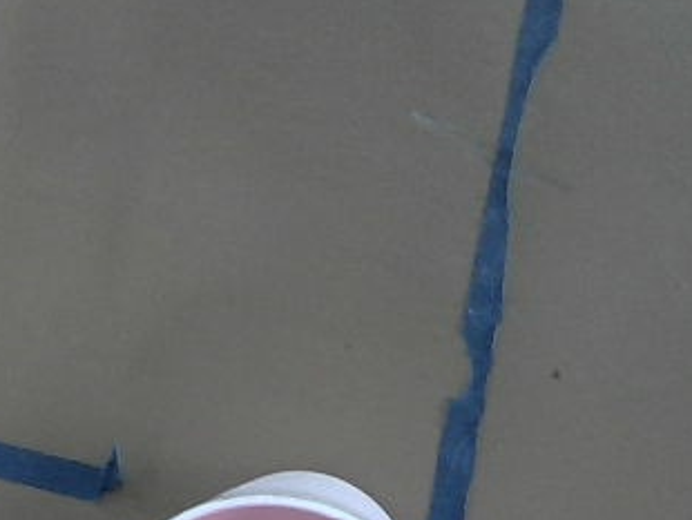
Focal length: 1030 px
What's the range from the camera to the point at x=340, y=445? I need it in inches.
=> 11.3 inches.
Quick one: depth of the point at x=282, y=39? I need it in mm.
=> 291 millimeters.
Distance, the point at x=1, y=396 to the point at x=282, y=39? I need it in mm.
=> 130 millimeters.
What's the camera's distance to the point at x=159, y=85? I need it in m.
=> 0.291 meters.
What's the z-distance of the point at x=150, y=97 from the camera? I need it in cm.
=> 29.1 centimeters.
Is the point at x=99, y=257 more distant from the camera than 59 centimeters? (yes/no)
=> No.
